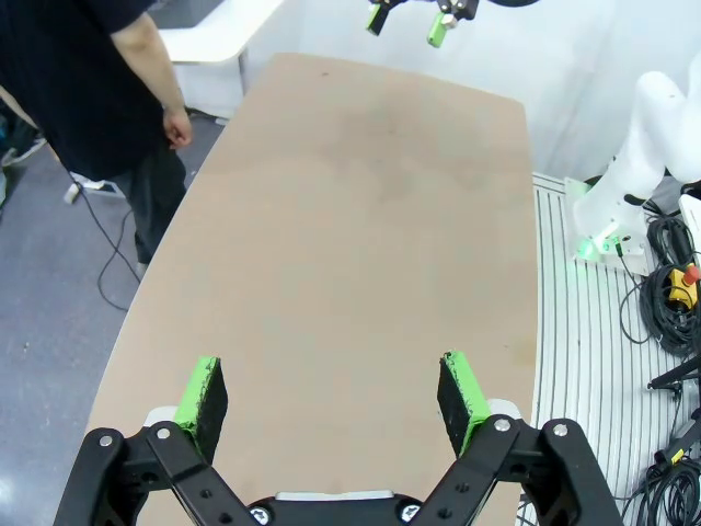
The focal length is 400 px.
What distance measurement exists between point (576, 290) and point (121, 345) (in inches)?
32.10

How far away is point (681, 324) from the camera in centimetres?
60.7

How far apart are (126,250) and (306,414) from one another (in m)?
1.396

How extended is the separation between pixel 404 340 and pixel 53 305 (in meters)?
1.567

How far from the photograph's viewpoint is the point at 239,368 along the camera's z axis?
0.511 m

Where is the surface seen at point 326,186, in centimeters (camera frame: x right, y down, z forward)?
(-2.6, -14.5, 67.1)

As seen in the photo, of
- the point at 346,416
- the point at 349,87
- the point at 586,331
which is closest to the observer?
the point at 346,416

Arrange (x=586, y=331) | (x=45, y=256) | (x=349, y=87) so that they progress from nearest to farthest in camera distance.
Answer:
(x=586, y=331) → (x=349, y=87) → (x=45, y=256)

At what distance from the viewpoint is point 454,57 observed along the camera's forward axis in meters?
1.015

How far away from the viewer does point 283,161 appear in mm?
699

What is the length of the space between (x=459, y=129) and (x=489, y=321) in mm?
437

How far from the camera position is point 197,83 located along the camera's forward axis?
4.990ft

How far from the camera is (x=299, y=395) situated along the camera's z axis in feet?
1.635

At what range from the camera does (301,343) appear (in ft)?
1.744

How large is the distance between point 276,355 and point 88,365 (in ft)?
3.920

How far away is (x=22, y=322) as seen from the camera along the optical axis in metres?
1.326

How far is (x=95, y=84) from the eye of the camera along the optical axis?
63.6cm

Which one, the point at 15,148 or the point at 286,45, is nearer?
the point at 286,45

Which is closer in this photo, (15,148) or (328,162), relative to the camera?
(328,162)

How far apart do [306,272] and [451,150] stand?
0.397 metres

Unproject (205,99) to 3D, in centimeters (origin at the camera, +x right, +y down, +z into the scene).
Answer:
(-60.8, -76.7, 158.8)

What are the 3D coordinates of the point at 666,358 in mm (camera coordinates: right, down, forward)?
(672, 181, 613)

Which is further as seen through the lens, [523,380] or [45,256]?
[45,256]
